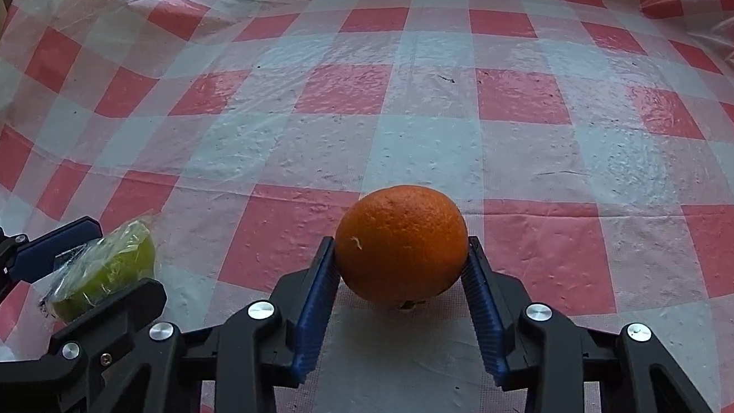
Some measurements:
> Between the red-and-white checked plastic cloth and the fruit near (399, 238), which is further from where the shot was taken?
the red-and-white checked plastic cloth
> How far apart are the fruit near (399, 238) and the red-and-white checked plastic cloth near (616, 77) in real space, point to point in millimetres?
222 millimeters
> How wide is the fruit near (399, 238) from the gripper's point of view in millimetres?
41 millimeters
